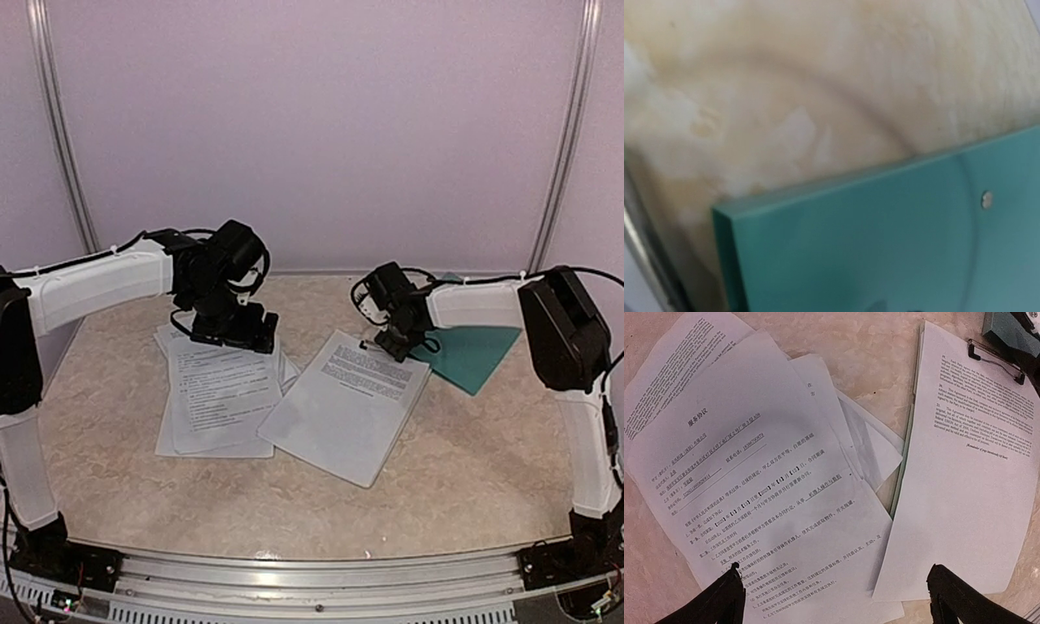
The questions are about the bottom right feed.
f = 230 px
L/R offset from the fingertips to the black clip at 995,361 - 20.5 cm to the right.
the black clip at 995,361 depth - 21.5 cm.
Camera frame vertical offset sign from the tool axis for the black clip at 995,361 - Up.
